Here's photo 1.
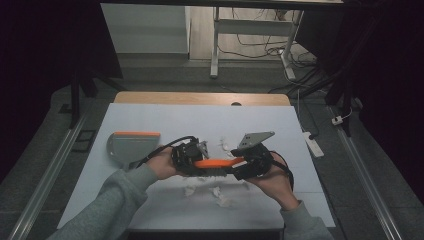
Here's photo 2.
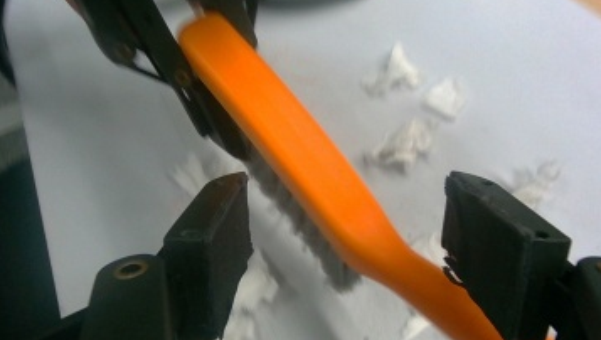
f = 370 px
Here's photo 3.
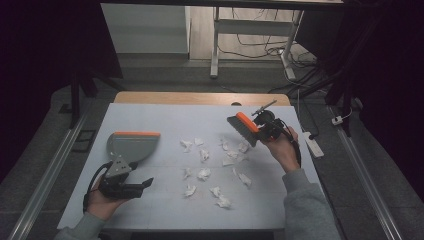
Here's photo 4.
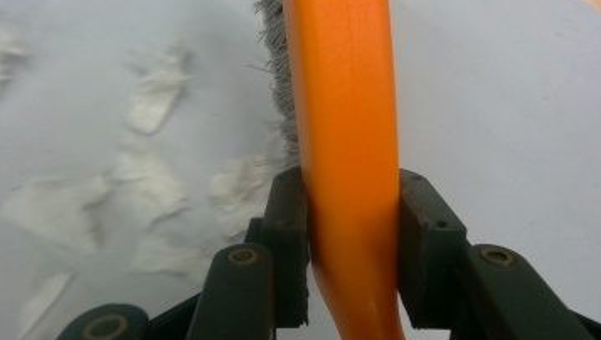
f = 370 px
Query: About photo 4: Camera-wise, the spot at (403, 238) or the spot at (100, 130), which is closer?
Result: spot at (403, 238)
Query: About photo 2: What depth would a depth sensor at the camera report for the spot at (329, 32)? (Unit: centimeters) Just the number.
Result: 34.2
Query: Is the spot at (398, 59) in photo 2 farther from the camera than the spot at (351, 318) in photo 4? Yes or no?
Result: Yes.
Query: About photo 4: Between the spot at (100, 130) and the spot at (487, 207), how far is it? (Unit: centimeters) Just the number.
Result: 20.0
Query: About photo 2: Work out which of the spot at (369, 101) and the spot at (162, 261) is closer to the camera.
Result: spot at (162, 261)
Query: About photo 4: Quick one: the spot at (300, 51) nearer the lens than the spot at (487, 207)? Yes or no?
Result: Yes.
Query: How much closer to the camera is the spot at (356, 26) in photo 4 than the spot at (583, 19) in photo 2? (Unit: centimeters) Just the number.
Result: 25.6
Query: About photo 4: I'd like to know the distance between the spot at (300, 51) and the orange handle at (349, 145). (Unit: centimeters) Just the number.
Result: 2.4
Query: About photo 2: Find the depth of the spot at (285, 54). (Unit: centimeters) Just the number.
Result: 33.0
